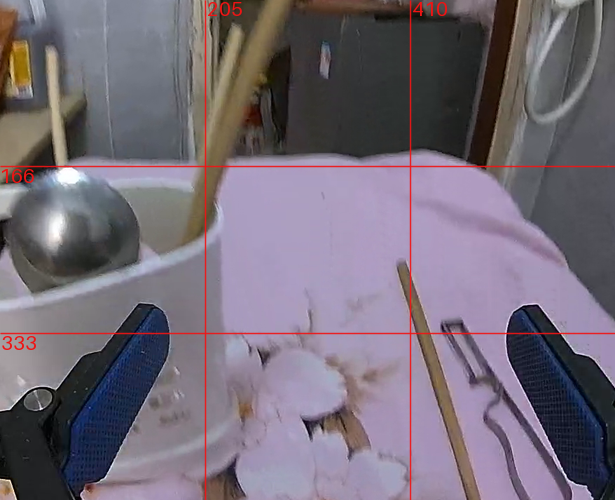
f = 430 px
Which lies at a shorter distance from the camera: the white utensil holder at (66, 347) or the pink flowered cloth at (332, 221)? white utensil holder
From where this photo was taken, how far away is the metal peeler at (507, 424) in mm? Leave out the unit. 210
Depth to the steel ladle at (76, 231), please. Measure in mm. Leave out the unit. 113
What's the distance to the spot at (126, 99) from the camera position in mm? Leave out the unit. 705
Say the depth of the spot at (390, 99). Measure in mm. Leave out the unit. 1182
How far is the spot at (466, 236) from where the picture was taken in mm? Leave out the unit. 360
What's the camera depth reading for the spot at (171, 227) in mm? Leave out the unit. 162
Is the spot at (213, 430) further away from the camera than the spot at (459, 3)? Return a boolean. False
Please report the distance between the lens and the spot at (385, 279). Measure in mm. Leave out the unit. 315
